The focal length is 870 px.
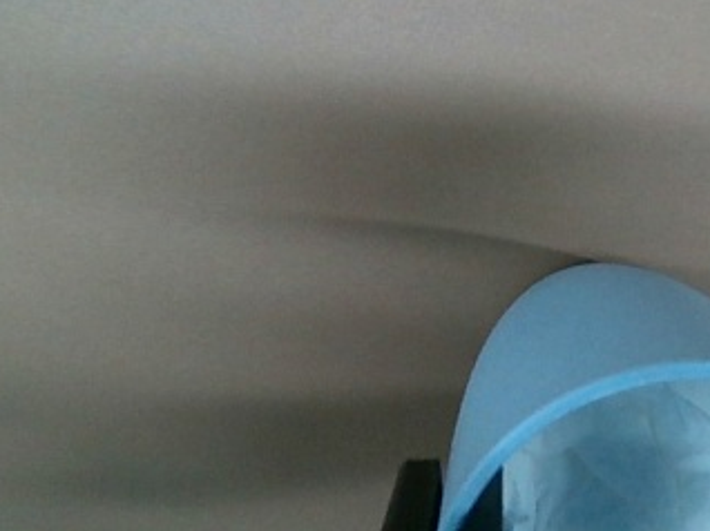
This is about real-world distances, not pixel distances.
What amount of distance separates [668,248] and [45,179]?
0.156 meters

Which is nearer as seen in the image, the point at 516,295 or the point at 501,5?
the point at 501,5

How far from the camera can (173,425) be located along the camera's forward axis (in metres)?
0.239

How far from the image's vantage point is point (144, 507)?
0.247 metres

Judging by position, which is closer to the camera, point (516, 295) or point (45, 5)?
point (45, 5)

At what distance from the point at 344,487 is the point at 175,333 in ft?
0.204

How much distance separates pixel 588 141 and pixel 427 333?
65mm

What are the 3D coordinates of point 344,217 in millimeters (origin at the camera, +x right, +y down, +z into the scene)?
(-2, -12, 220)

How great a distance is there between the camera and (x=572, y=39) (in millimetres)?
204

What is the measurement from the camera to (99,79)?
0.689 ft

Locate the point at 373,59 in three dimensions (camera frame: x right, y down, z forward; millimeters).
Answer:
(5, -50, 207)

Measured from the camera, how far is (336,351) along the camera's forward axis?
232 millimetres

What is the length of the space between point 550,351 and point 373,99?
0.086 meters

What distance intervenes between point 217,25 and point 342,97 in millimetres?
33

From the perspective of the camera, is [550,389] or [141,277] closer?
[550,389]

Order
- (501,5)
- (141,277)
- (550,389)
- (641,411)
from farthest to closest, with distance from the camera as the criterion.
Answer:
1. (141,277)
2. (501,5)
3. (641,411)
4. (550,389)

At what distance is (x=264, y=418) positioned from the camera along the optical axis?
23.8 centimetres

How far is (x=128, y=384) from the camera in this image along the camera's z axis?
236 millimetres

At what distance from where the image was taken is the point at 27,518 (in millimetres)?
248

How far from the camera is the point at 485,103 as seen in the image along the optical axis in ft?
0.689

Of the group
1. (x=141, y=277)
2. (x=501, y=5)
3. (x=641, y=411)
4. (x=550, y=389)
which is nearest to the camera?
(x=550, y=389)

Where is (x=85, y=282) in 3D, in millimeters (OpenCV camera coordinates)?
(-65, 4, 227)
